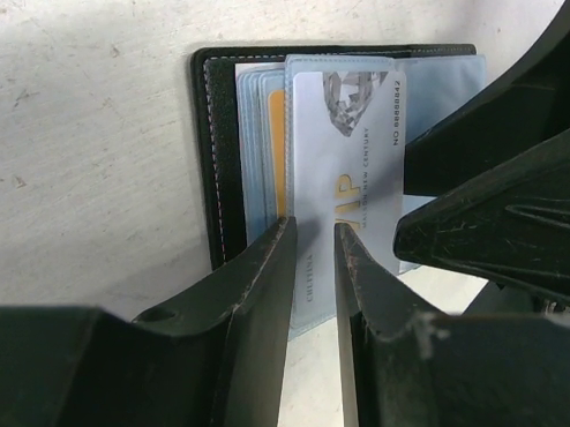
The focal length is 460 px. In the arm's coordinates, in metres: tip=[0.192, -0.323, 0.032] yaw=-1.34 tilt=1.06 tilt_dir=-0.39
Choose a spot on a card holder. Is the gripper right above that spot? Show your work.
Card holder: at (212, 64)
Spot straight below the gripper: (297, 227)
Gap right in the picture ~ -0.030 m
Gap up in the picture ~ 0.052 m
Picture right, in the arm's axes = (cos(yaw), sin(yaw)) = (cos(-1.34), sin(-1.34)) = (0.229, -0.973)
Picture up, in the arm's axes = (-sin(yaw), cos(yaw)) = (0.973, 0.229)
Move = gap right * picture right + gap up * picture up = -0.030 * (0.229, -0.973) + 0.052 * (0.973, 0.229) = (0.044, 0.041) m
Goal = tip + move = (0.192, -0.323) + (0.044, 0.041) = (0.236, -0.282) m
Length of the move = sqrt(0.044**2 + 0.041**2) = 0.060 m
Lined up (within 0.02 m)? 0.060 >= 0.02, so no
